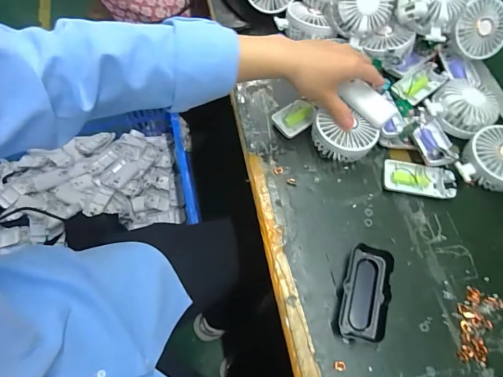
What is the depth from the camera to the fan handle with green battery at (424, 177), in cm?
46.4
